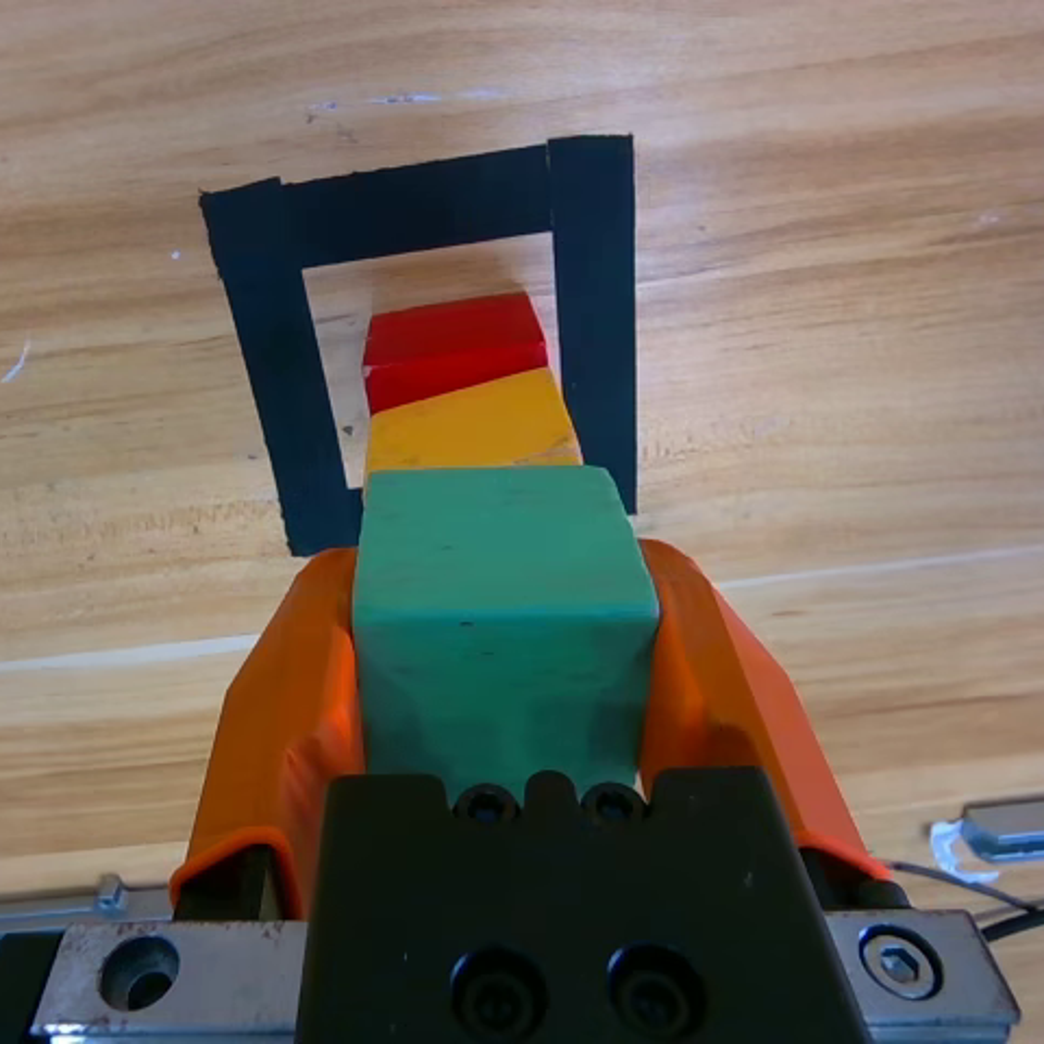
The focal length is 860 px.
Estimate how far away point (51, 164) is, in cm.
19.8
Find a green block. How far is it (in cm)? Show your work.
Position in the image: (507, 607)
Endpoints: (355, 637), (655, 628)
Size in pixels = √((655 - 355)² + (637 - 628)²) = 300 px
Actual size ≈ 4.0 cm
Distance = focal length × actual size / size in pixels = 860 × 4.0 / 300 = 11.5 cm
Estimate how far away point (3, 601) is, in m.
0.262
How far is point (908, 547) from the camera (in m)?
0.255
